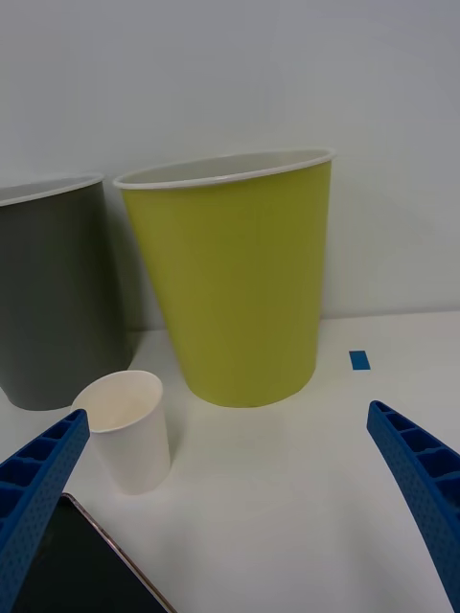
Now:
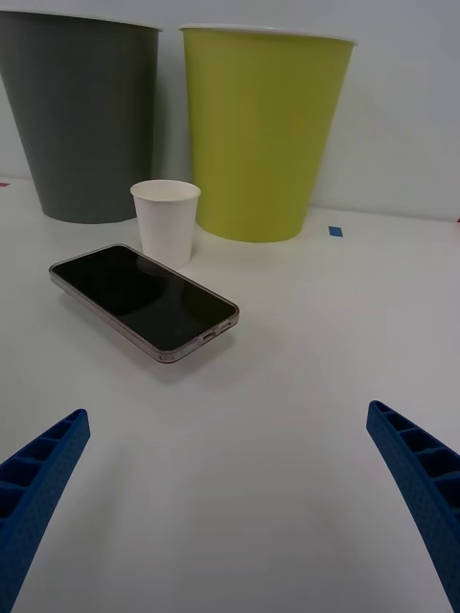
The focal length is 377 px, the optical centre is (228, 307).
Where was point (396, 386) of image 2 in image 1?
out of view
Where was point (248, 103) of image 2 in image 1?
[211, 263]
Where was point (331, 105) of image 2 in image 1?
[320, 235]
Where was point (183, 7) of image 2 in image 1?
[132, 143]
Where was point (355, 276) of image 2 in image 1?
hidden
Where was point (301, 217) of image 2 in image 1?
[312, 358]
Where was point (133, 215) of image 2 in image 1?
hidden
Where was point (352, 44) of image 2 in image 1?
[329, 161]
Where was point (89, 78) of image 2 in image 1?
[19, 263]
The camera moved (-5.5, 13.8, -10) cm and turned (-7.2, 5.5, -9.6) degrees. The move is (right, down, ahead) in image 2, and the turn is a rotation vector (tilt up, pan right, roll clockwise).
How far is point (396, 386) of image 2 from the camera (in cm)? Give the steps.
Same point in image 1: out of view, so can't triangulate
Estimated depth: about 28.8 cm
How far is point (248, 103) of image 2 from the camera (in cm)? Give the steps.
Same point in image 1: (211, 263)
Lens distortion: small
Without the rotation = (211, 263) rotated by (7.2, -5.5, 9.6) degrees = (186, 208)
Shift in y = 208 - 103 = 105 px
Pixels from centre = 208 - 307 = -99 px
Depth = (focal length * move down - pixels from centre * move ahead) / shift = (377 * 13.8 - (-99) * (-10)) / 105 = (5202.6 - 990) / 105 = 4212.6 / 105 = 40.1 cm
